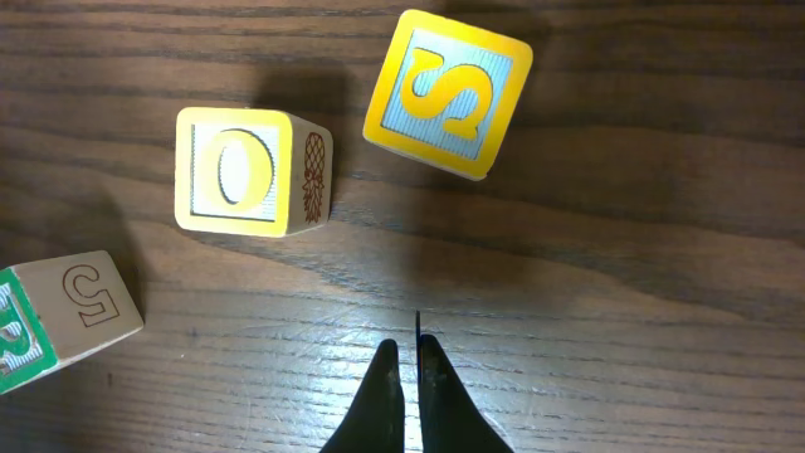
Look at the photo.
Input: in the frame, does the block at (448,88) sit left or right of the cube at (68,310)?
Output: right
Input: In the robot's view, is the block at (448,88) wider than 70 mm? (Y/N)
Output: N
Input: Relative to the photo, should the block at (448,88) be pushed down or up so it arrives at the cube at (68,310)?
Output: down
